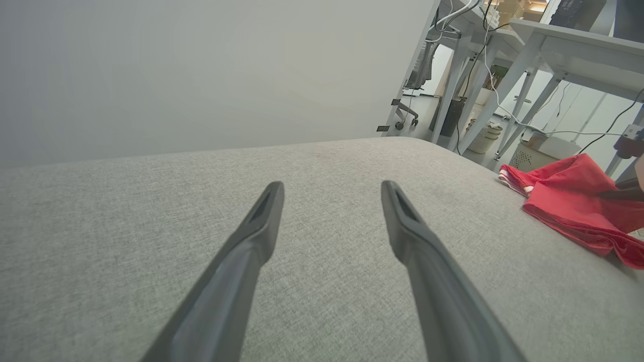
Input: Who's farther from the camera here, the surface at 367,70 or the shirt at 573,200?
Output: the surface at 367,70
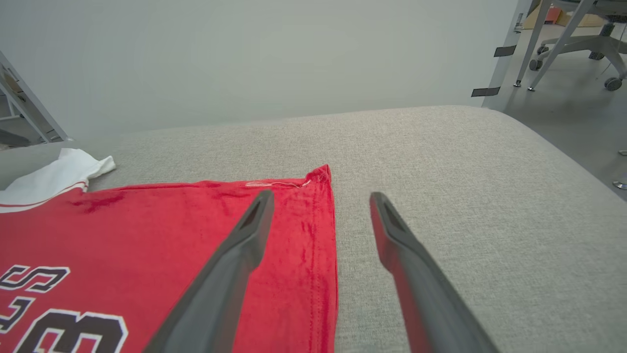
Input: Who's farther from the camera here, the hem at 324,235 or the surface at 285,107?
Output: the surface at 285,107
